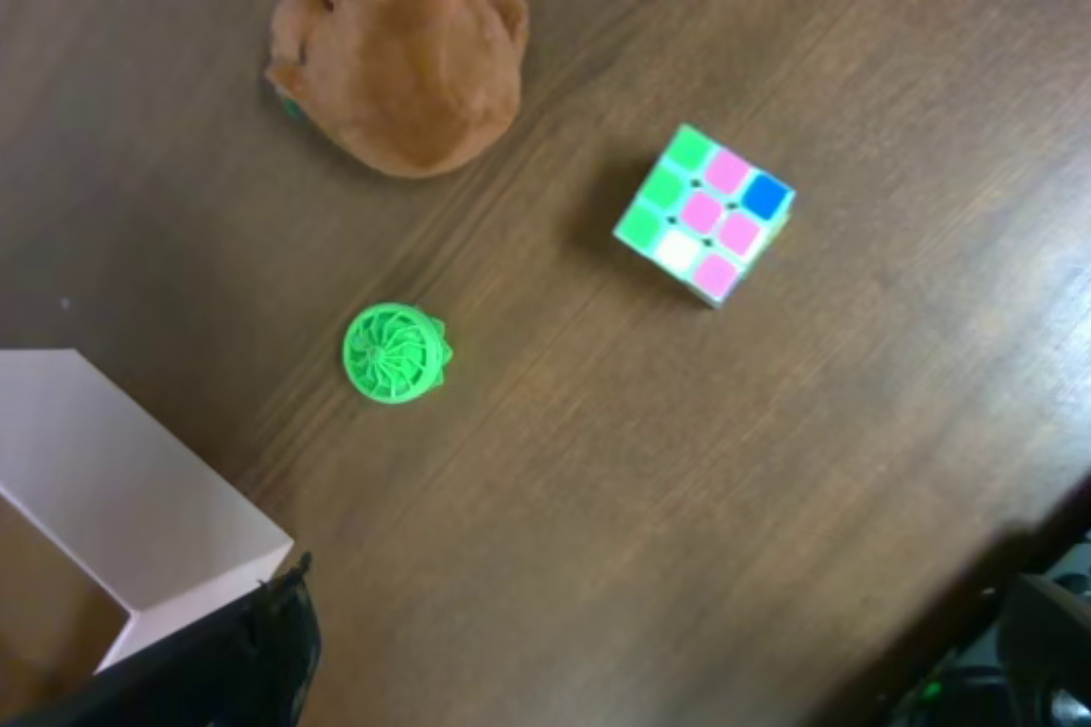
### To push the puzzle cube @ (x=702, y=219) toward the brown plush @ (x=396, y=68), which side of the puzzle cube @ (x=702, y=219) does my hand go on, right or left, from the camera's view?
right

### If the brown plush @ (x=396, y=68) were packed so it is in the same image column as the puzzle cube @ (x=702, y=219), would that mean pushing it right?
yes

